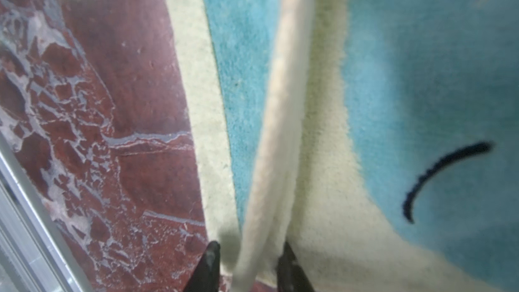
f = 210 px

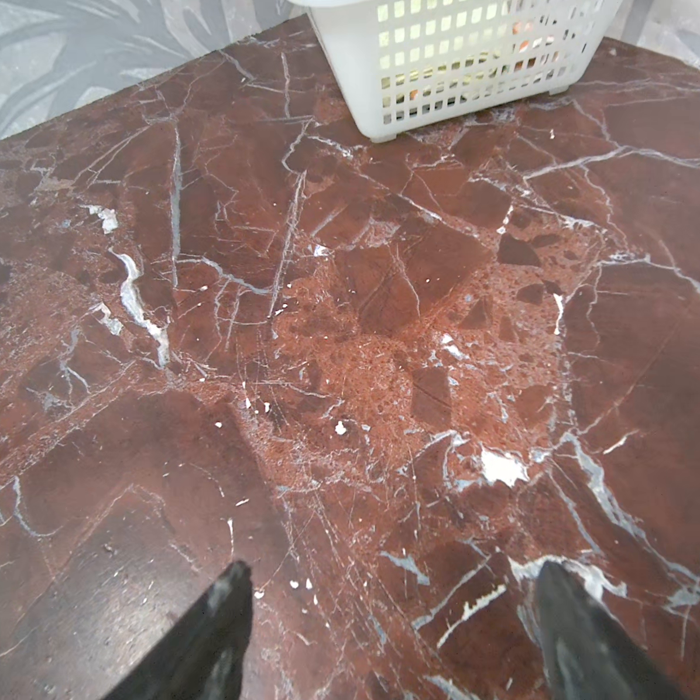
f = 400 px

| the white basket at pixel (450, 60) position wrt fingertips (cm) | right: 4.7 / up: 13.5 / forward: 27.3 |
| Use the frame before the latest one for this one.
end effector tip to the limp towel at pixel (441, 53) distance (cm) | 9.6 |
